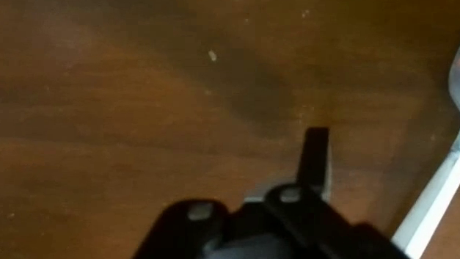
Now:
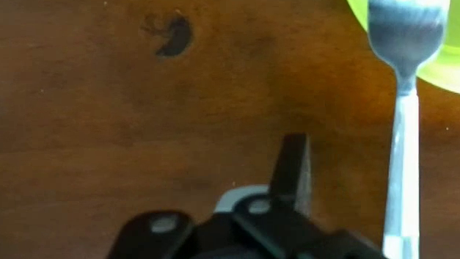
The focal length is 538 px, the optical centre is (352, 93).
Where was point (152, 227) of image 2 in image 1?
on the gripper
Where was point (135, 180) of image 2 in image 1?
out of view
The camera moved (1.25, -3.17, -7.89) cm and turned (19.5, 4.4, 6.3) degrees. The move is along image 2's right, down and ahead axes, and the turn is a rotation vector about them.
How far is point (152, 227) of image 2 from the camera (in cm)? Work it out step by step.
Match in image 1: it moves with the camera, so can't triangulate
Depth ≈ 10.5 cm
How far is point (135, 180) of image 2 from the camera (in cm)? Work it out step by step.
Match in image 1: out of view, so can't triangulate
Depth ≈ 23.6 cm
